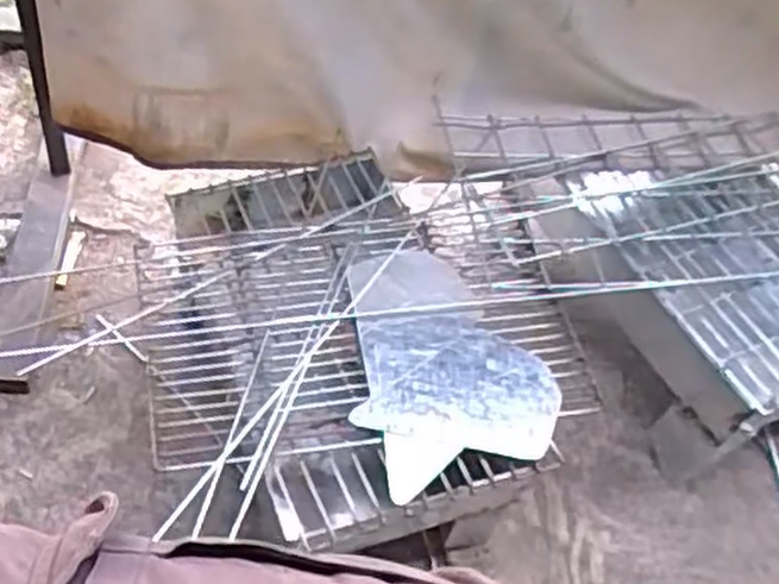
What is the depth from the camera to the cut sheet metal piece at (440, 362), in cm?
76.4
